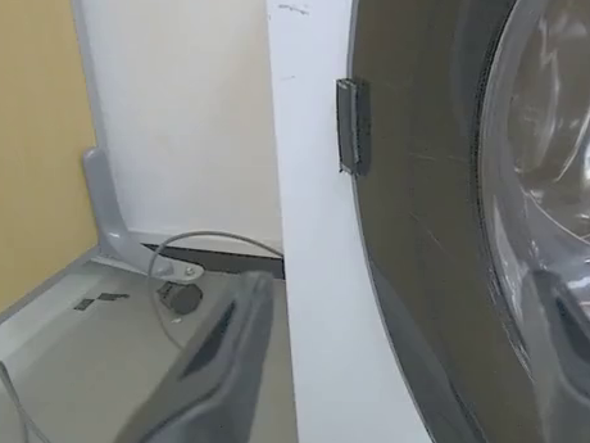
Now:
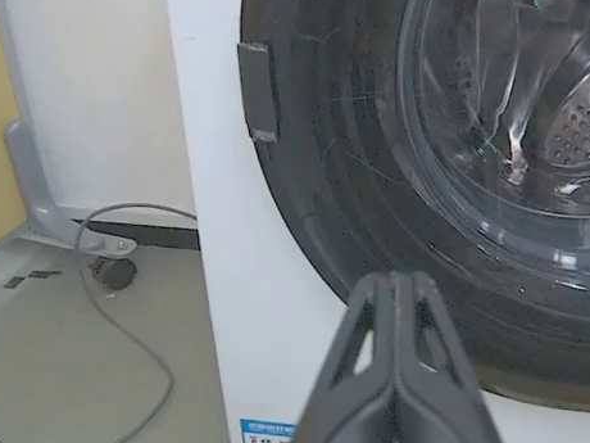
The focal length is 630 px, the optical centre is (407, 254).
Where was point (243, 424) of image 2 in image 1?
out of view
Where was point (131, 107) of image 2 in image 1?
[199, 136]
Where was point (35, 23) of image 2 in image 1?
[111, 57]
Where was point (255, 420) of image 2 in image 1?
out of view
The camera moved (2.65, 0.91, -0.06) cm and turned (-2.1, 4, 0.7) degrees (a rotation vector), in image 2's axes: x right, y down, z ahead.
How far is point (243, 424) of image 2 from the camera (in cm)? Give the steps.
Same point in image 1: out of view, so can't triangulate
Depth by eye ≈ 59.9 cm
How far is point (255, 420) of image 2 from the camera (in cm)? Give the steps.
Same point in image 1: out of view, so can't triangulate
Depth by eye ≈ 59.5 cm
